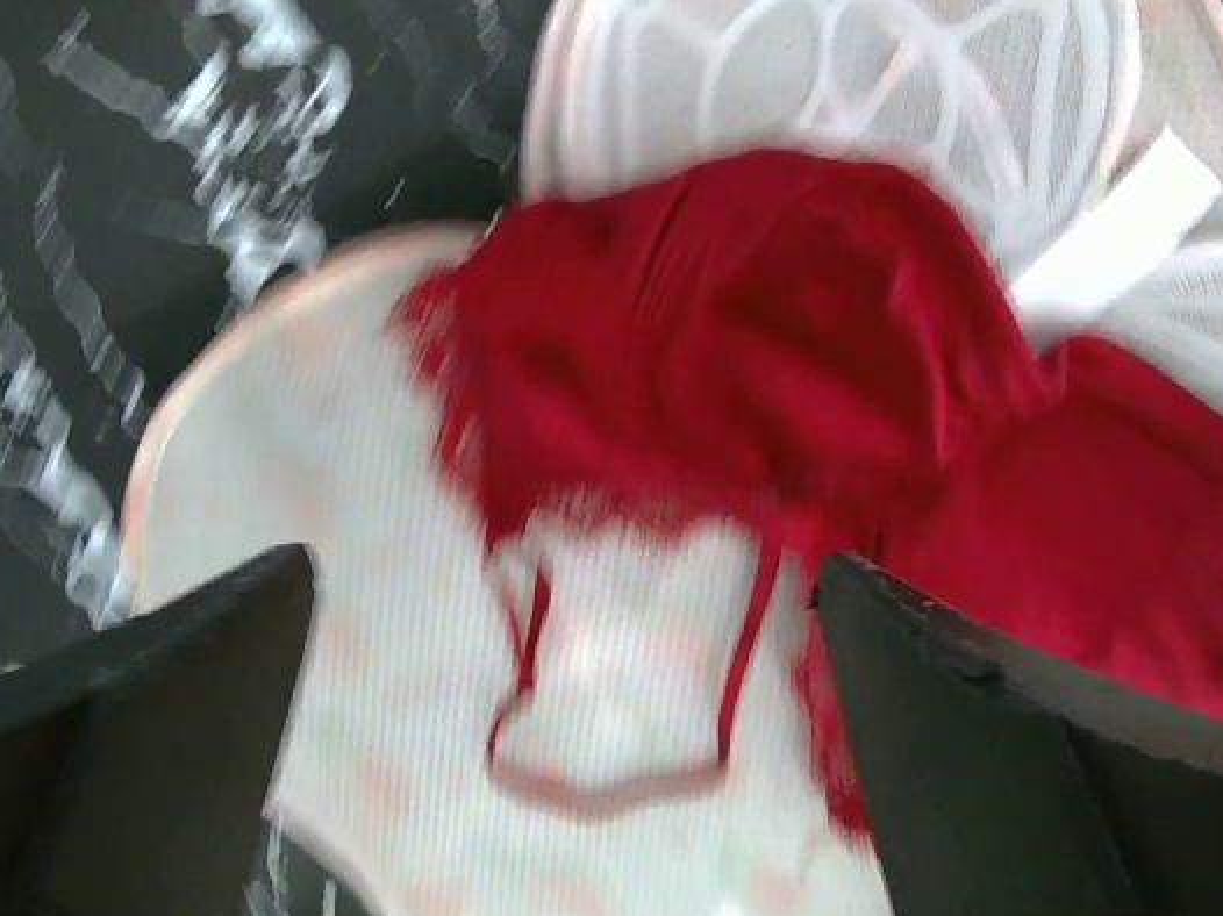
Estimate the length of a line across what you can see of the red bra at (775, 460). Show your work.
True span ≈ 21.4 cm
Opposite edges: (469, 495), (1215, 412)
Apparent span = √((1215 - 469)² + (495 - 412)²) = 751 px
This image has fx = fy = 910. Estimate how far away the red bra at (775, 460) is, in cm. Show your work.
Depth = focal length · true span / apparent span = 910 · 21.4 / 751 = 25.9 cm
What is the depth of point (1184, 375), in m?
0.264
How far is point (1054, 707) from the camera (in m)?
0.082
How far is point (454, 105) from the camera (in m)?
0.274
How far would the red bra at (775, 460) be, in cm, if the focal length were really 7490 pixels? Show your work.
Depth = focal length · true span / apparent span = 7490 · 21.4 / 751 = 213.4 cm
